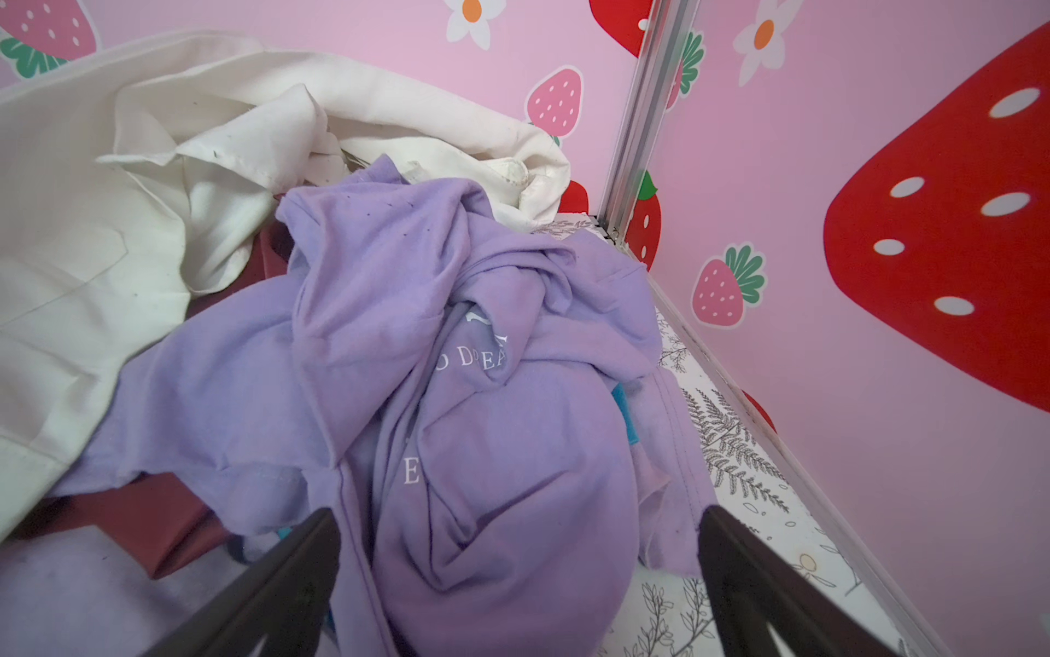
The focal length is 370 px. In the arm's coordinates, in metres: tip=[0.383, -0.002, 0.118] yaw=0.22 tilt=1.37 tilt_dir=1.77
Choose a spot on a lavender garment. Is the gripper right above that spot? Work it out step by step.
Lavender garment: at (454, 370)
Going straight down, the gripper lands at: (497, 607)
Offset right in the picture ≈ -0.024 m
Offset up in the picture ≈ 0.071 m
Picture right, in the arm's axes = (cos(yaw), sin(yaw)) = (cos(0.22), sin(0.22)) = (0.976, 0.218)
Picture up, in the arm's axes = (-sin(yaw), cos(yaw)) = (-0.218, 0.976)
Move = offset right × picture right + offset up × picture up = -0.024 × (0.976, 0.218) + 0.071 × (-0.218, 0.976) = (-0.039, 0.064) m
Goal = tip + move = (0.383, -0.002) + (-0.039, 0.064) = (0.344, 0.062) m
Distance to move = √((-0.039)² + 0.064²) = 0.075 m
Lined up (within 0.02 m)? 0.075 ≥ 0.02, so no
